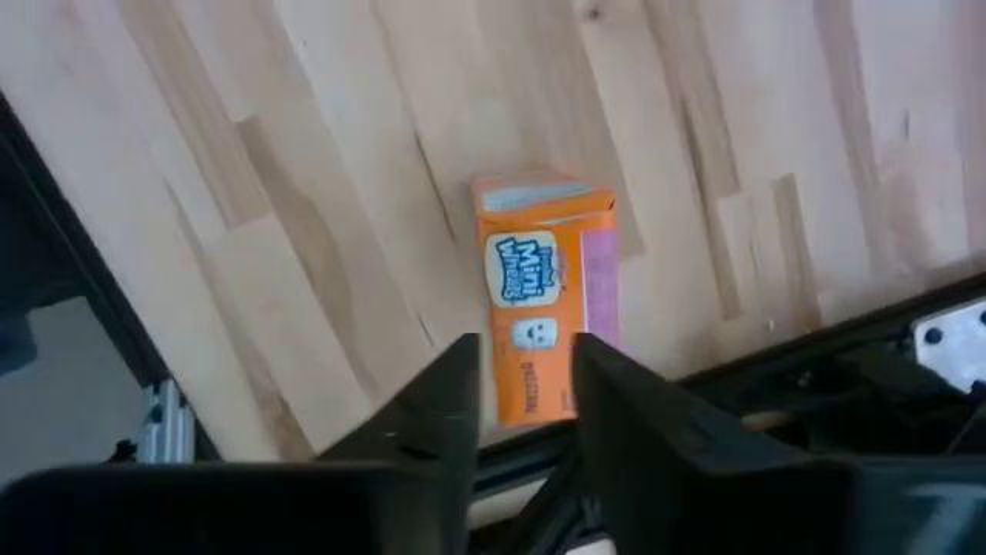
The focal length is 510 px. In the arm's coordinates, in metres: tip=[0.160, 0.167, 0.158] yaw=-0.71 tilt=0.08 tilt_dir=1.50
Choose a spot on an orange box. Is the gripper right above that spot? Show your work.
Orange box: at (549, 247)
Spot straight below the gripper: (530, 292)
Offset right in the image ≈ 0.005 m
Offset up in the image ≈ 0.014 m
Image right, in the arm's axes = (cos(yaw), sin(yaw)) = (cos(-0.71), sin(-0.71)) = (0.758, -0.652)
Image up, in the arm's axes = (-sin(yaw), cos(yaw)) = (0.652, 0.758)
Move = offset right * image right + offset up * image up = 0.005 * (0.758, -0.652) + 0.014 * (0.652, 0.758) = (0.013, 0.007) m
Goal = tip + move = (0.160, 0.167) + (0.013, 0.007) = (0.173, 0.174) m
Distance to move = sqrt(0.013^2 + 0.007^2) = 0.015 m
Lined up (within 0.02 m)? 0.015 < 0.02, so yes
